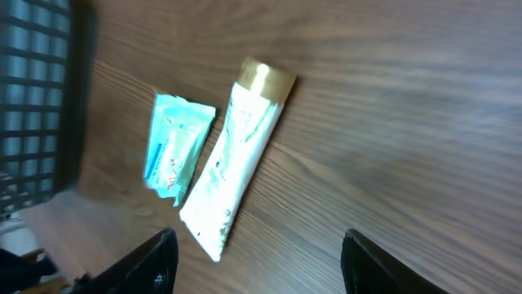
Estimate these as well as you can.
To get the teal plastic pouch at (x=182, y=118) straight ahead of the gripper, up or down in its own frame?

Shift down.

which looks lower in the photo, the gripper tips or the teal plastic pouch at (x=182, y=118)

In the photo, the gripper tips appear lower than the teal plastic pouch at (x=182, y=118).

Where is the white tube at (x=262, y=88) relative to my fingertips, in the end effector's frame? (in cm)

You'd move 0.2 cm to the right, 2.3 cm up and 14.6 cm forward.

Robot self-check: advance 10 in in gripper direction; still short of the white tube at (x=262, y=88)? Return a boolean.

False

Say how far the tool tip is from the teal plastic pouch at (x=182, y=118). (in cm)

I'd put it at 22.6 cm.

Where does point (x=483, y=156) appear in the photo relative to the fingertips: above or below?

Point (x=483, y=156) appears above the fingertips in the photo.

